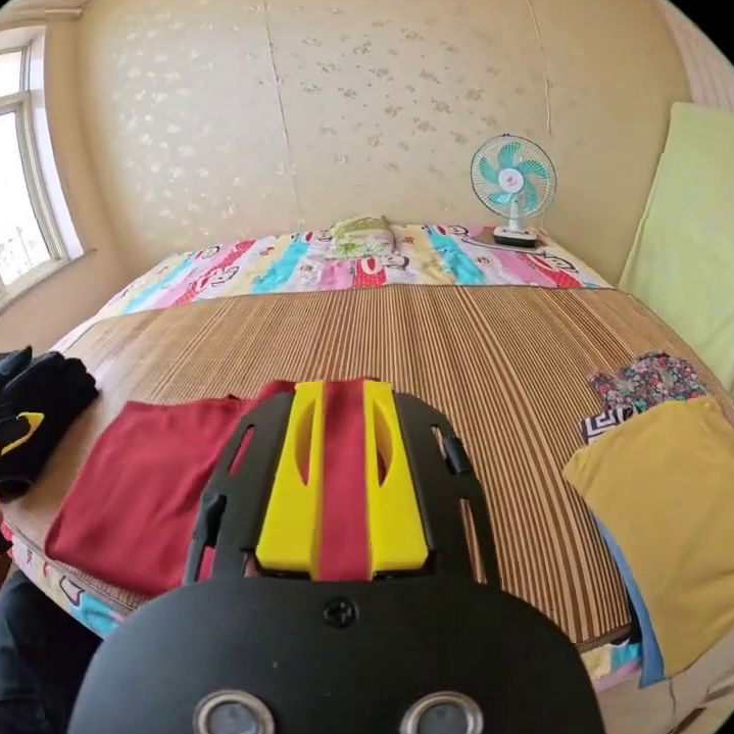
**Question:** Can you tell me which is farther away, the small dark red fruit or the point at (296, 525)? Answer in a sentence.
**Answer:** I'd need a view that shows the small dark red fruit, and this one doesn't.

